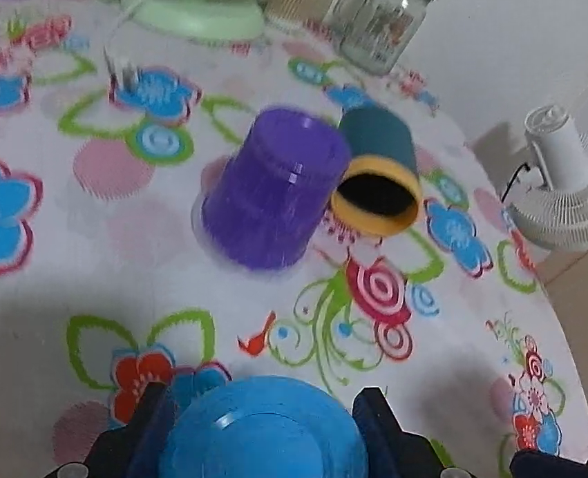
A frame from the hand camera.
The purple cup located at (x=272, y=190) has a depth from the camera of 20.8 cm.
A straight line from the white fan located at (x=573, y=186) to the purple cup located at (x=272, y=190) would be 72.7 cm long.
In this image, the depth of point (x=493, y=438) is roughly 24.7 cm.
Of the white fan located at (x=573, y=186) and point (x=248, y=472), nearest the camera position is point (x=248, y=472).
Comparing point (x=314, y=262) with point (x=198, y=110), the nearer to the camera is point (x=314, y=262).
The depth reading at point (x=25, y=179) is 22.2 cm.
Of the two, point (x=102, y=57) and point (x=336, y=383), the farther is point (x=102, y=57).
